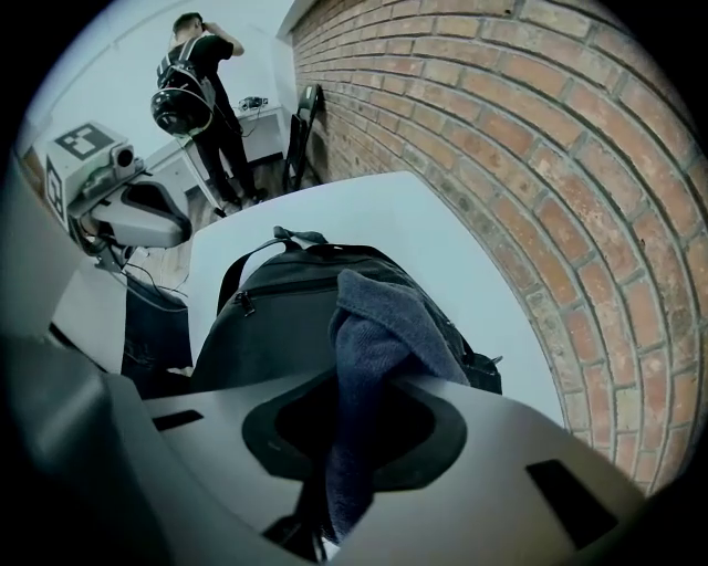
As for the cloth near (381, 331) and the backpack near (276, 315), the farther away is the backpack.
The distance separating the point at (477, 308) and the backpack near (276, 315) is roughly 31.8 cm.
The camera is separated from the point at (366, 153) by 58.6 cm.
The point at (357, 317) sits 10.6 cm from the camera.
